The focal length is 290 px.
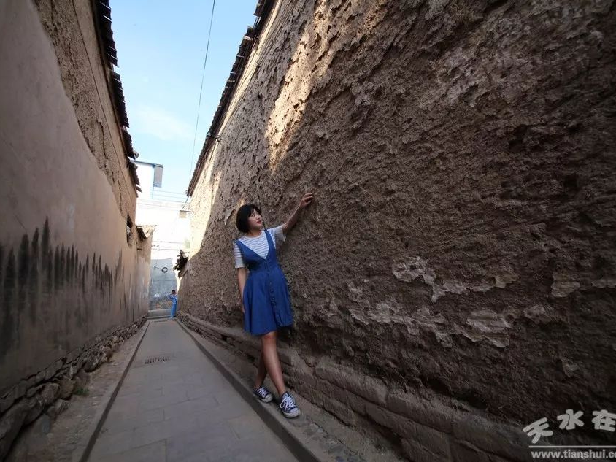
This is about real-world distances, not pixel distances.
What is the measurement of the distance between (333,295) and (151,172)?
19.1m

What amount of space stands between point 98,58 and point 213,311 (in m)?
4.59

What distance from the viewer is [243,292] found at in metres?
2.49

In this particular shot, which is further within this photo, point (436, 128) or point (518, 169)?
point (436, 128)

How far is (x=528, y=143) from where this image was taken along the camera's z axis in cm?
115

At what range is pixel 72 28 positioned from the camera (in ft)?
9.59

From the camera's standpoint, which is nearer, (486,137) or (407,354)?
(486,137)

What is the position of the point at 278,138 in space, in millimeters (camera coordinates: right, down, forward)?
(-334, -1046, 3306)

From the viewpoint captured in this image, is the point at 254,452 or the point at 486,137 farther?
the point at 254,452

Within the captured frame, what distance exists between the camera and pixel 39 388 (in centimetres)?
205

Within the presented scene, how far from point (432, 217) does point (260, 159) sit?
2858 mm

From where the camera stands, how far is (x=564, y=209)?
105cm

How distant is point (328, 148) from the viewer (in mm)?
2328

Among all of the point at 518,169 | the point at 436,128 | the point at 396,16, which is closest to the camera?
the point at 518,169

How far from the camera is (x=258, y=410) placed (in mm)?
2462

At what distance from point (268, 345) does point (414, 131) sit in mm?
1852

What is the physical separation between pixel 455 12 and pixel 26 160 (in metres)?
2.67

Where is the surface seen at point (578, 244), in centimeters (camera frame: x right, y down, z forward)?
(93, 5, 101)

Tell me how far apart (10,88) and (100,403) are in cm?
255

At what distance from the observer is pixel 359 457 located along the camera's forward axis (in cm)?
159

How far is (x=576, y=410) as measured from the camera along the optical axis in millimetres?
980

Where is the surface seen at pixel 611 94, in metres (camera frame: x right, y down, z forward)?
(1.00, -0.45, 0.96)

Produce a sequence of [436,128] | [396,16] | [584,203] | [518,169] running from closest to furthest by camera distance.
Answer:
1. [584,203]
2. [518,169]
3. [436,128]
4. [396,16]
